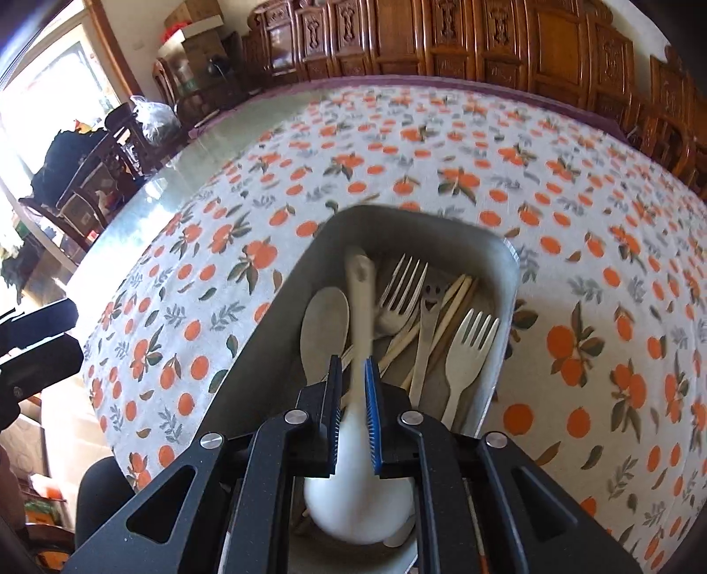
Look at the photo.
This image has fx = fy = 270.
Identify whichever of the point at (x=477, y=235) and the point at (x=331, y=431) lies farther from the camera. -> The point at (x=477, y=235)
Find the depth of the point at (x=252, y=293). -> 9.0 inches
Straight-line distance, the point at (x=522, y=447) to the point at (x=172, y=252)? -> 16.1 inches
